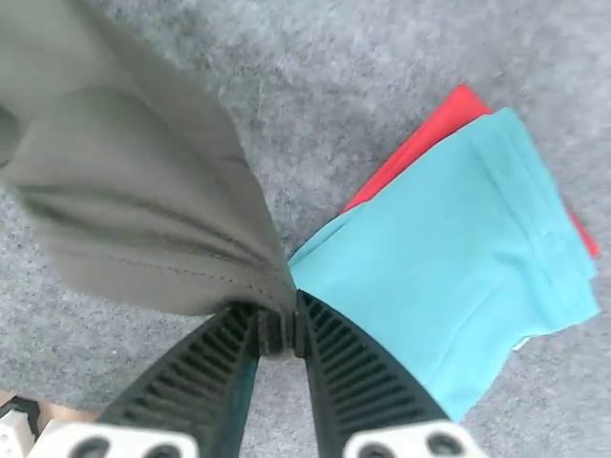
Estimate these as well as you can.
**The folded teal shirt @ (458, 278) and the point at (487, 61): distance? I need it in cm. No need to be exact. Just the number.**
14

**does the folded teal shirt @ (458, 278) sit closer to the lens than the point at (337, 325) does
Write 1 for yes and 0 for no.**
0

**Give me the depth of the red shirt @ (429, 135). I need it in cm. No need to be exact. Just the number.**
26

